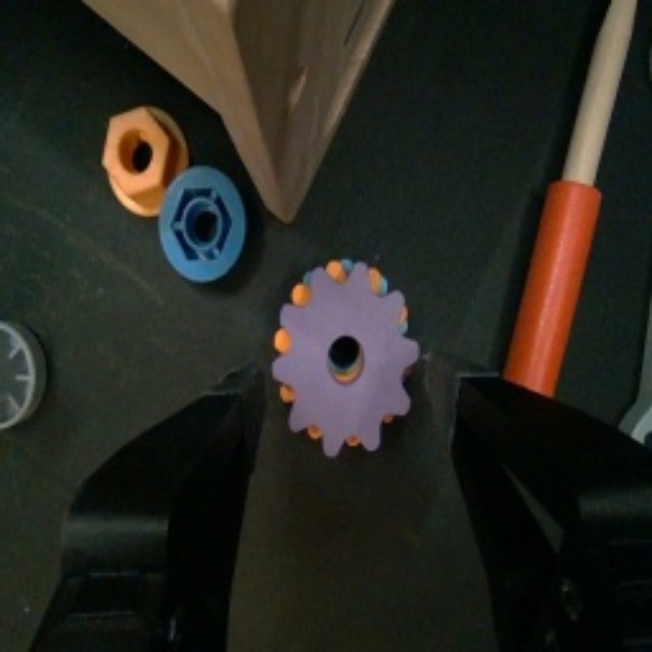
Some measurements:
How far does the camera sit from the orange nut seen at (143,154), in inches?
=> Approximately 6.5 inches
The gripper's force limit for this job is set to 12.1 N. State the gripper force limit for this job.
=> The gripper force limit is 12.1 N.
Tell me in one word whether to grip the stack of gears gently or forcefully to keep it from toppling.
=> Gently
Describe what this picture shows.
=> A black gripper is positioned around a stack of colorful toy gears on a dark surface, with toy nuts, a wooden piece and an orange-handled tool nearby.
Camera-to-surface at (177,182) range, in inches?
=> Approximately 6.1 inches
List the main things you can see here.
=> Gears, toy nuts, wooden piece, orange-handled tool, black gripper
